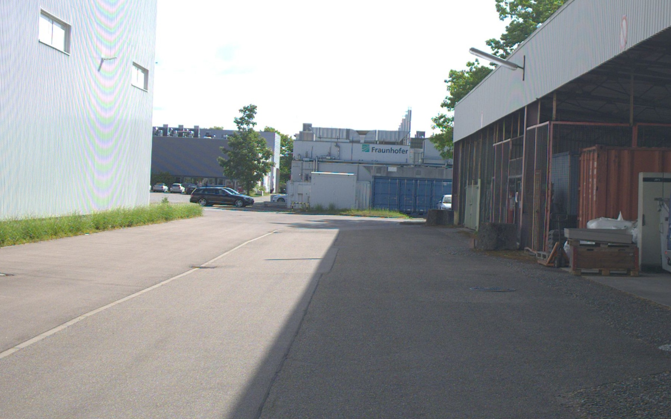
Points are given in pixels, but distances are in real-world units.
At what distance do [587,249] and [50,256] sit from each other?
10.3 m

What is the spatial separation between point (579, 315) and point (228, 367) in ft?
22.4

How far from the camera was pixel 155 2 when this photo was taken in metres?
57.5

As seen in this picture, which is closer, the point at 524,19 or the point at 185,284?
the point at 185,284

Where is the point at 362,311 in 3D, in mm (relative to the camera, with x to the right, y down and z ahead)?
(346, 1276, 16389)

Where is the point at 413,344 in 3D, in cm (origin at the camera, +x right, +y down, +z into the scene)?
(77, 134, 1294)

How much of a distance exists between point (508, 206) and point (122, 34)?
55.8 feet

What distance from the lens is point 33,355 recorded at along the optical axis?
11938 millimetres

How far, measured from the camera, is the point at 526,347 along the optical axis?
12935 millimetres

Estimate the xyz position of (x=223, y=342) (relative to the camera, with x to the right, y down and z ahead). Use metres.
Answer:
(-1.12, 1.32, 12.93)

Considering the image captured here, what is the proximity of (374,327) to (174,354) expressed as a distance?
10.5 ft

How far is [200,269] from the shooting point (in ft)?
82.8

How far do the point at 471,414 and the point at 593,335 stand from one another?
5545mm

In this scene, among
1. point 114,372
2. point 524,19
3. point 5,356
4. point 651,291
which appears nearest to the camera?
point 114,372

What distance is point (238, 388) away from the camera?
9887mm

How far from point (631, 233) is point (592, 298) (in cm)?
617

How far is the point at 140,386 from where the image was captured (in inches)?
398

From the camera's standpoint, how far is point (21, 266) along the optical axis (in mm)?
22231

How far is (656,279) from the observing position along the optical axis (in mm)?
23651

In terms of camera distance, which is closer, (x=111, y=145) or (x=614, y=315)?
(x=614, y=315)

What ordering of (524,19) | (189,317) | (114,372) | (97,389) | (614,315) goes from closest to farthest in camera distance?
(97,389) → (114,372) → (189,317) → (614,315) → (524,19)

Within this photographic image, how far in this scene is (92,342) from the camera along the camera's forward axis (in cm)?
1283

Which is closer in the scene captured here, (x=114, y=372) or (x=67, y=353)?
(x=114, y=372)
